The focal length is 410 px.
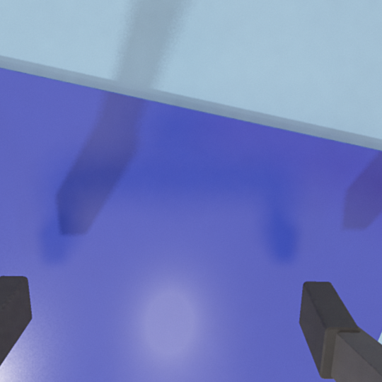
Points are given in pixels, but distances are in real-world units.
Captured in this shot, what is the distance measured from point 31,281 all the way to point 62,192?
0.130 ft

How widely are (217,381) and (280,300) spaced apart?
0.05 meters

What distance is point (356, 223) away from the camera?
0.502 feet

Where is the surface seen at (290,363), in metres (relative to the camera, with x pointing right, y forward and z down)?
(0.043, 0.173, 0.073)

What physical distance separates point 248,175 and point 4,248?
0.312 ft

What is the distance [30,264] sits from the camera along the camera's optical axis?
158 mm

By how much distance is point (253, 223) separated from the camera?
0.501ft

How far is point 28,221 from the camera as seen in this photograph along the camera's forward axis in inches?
5.98

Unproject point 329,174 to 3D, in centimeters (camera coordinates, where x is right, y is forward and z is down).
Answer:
(5.0, 14.7, -0.6)

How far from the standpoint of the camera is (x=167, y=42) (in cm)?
13.5

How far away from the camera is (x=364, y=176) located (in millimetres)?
147

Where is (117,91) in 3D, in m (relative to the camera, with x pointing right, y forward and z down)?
(-0.025, 0.140, -0.034)

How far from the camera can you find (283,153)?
0.14 m

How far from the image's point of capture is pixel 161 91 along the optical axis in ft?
0.46

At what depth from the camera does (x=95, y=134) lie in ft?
0.47
